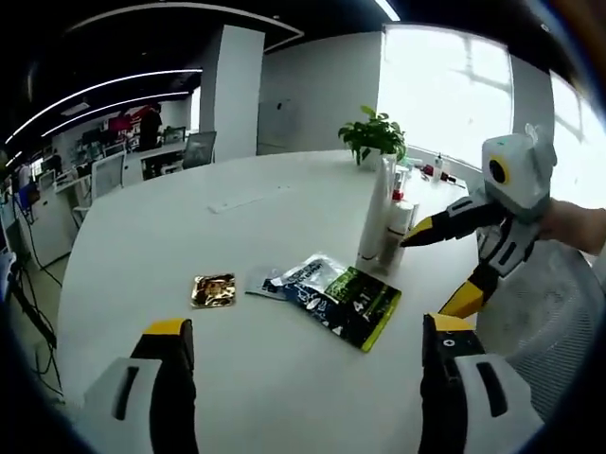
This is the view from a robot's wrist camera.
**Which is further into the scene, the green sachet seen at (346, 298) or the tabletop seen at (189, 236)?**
The tabletop is further away.

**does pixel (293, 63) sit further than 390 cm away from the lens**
no

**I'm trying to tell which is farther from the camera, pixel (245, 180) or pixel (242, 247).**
Pixel (245, 180).

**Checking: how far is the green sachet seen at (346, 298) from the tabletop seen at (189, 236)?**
Looks like 32.2 cm.

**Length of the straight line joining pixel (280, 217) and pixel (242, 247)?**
Estimated: 13.8 cm.

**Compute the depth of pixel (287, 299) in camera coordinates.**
It's 25.4 cm away.

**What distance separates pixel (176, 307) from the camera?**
About 21.4 cm from the camera.

